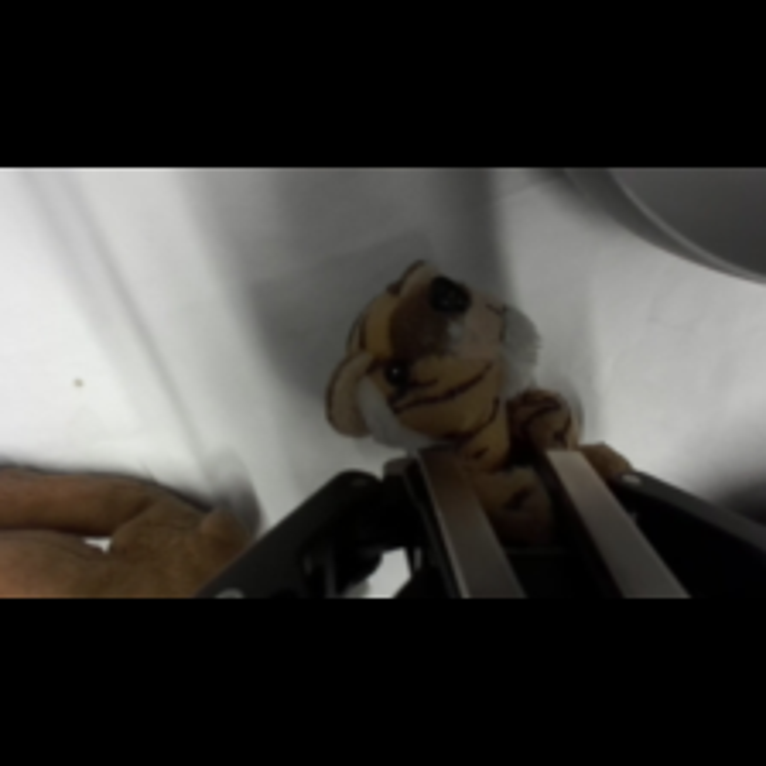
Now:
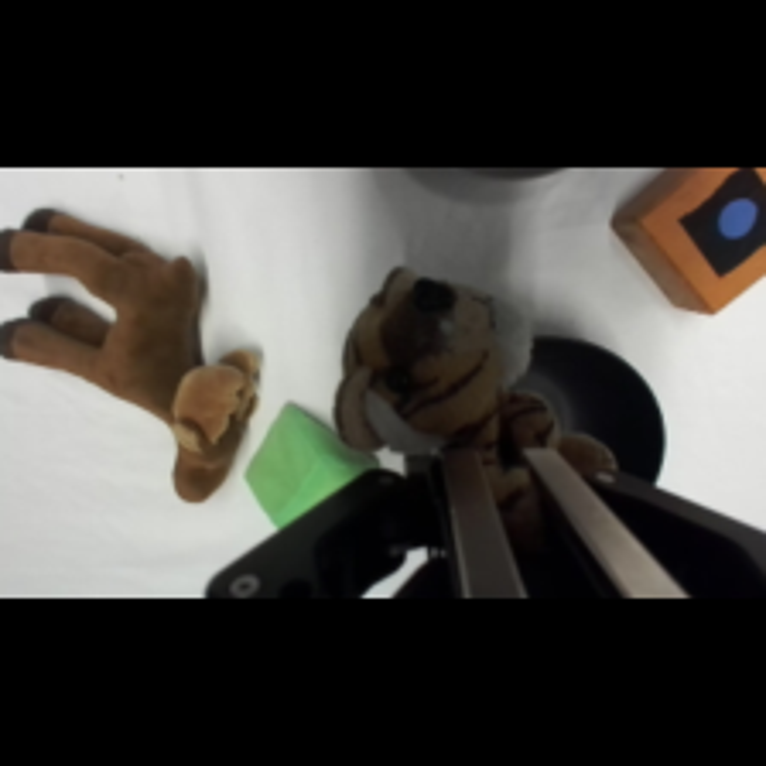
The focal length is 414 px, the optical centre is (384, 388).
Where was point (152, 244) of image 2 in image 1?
[158, 476]
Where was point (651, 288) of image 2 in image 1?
out of view
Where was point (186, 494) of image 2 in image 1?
out of view
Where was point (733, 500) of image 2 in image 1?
out of view
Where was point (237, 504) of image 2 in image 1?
out of view
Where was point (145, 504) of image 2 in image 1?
out of view
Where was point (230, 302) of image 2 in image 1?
hidden
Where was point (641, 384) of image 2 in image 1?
out of view
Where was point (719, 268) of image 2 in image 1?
out of view
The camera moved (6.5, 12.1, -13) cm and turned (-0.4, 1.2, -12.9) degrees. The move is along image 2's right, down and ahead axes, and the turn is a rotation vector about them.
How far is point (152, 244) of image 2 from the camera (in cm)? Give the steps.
In image 1: (158, 476)
Lens distortion: small
Corrected for the turn = (158, 476) rotated by (0.4, -1.2, 12.9) degrees = (133, 420)
Shift in y = 420 - 244 = 176 px
Pixels from centre = 420 - 388 = 32 px
Depth = (focal length · move down - pixels from centre · move ahead) / shift = (414 · 12.1 - 32 · (-13)) / 176 = (5009.4 - (-416)) / 176 = 5425.4 / 176 = 30.8 cm
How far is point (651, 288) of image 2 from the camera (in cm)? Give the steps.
In image 1: out of view, so can't triangulate
Depth ≈ 31.3 cm
